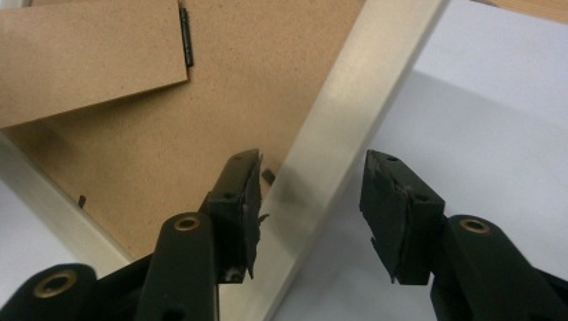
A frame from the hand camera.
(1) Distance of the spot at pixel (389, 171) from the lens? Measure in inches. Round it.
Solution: The camera is 3 inches from the spot at pixel (389, 171).
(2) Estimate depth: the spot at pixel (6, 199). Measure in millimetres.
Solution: Depth: 204 millimetres.
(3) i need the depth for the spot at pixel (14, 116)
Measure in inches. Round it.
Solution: I'd estimate 5 inches.
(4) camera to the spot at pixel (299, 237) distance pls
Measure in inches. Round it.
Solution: That's 5 inches.
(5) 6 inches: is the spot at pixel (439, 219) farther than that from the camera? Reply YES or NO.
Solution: NO
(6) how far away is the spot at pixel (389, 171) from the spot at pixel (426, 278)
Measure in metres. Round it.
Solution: They're about 0.03 metres apart.
